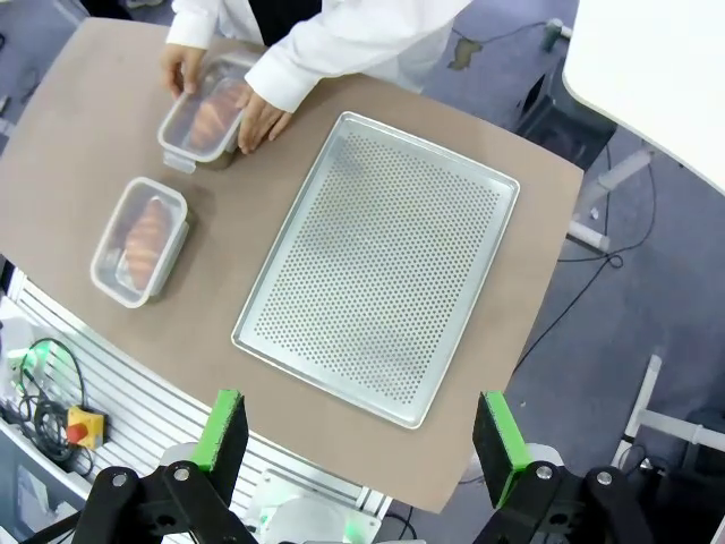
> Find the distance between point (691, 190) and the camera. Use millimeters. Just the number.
1475
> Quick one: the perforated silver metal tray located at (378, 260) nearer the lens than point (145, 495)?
No
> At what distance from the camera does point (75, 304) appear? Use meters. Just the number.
0.63
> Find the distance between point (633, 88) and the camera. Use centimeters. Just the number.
63
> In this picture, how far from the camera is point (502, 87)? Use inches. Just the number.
63
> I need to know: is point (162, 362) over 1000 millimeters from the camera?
No
